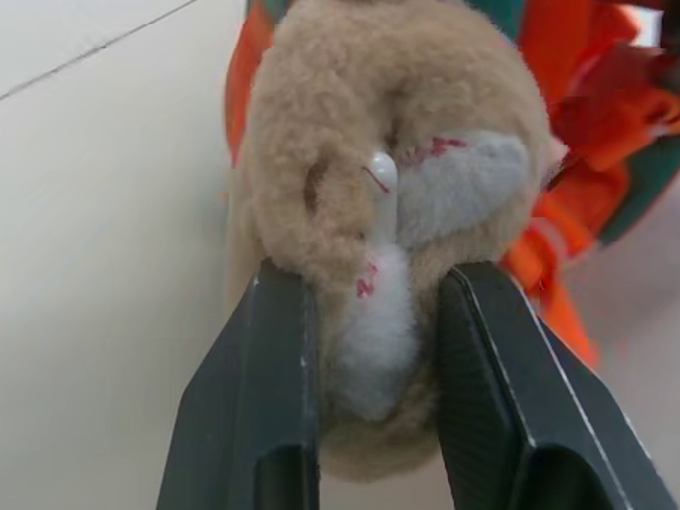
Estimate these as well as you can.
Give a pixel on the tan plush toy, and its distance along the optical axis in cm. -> column 389, row 202, 8.2 cm
